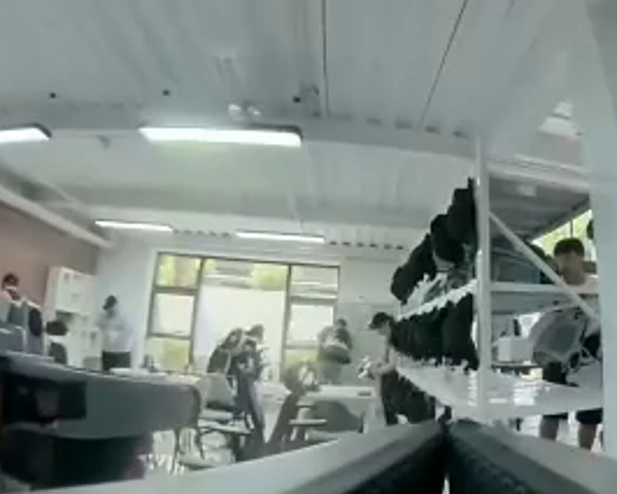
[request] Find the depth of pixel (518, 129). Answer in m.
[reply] 1.97 metres
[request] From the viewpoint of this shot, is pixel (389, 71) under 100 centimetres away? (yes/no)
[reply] no
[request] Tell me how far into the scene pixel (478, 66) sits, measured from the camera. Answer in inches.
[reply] 73 inches
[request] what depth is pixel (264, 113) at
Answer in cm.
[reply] 284 centimetres
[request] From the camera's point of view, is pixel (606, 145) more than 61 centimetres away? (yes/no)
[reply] yes
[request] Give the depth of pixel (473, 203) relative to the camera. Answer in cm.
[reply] 111 centimetres
